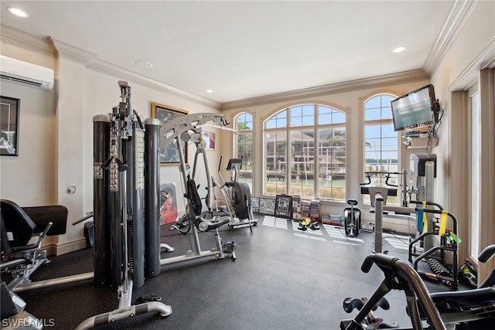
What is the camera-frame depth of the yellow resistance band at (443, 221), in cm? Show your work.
Opposite edges: (444, 210), (441, 236)
Physical size across the line of sight ≈ 29.1 cm
Size in pixels = √((444 - 441)² + (236 - 210)²) = 26 px
Focal length ≈ 210 px
Depth = focal length × physical size / size in pixels = 210 × 29.1 / 26 = 235.0 cm
